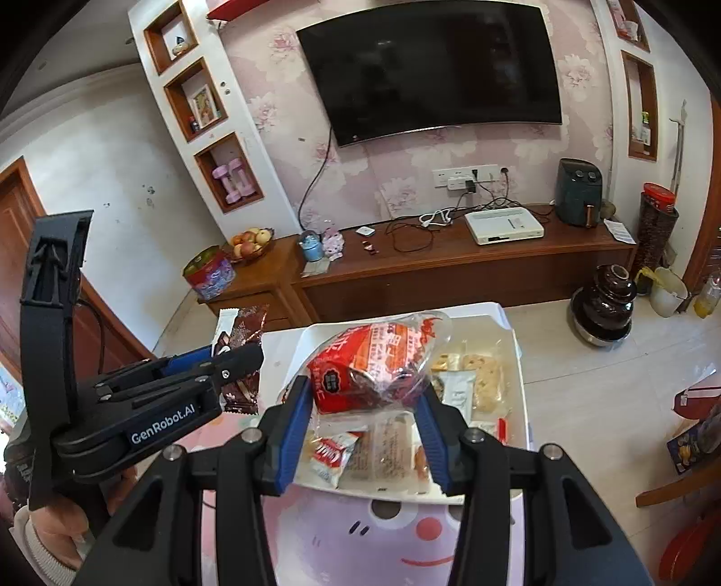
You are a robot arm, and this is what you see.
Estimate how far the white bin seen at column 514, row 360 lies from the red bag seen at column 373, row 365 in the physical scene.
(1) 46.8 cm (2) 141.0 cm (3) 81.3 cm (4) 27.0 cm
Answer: (4) 27.0 cm
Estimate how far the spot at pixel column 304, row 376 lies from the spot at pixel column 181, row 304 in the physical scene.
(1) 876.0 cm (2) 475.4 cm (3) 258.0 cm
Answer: (3) 258.0 cm
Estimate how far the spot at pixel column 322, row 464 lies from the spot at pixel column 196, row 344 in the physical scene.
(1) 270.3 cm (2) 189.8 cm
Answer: (2) 189.8 cm
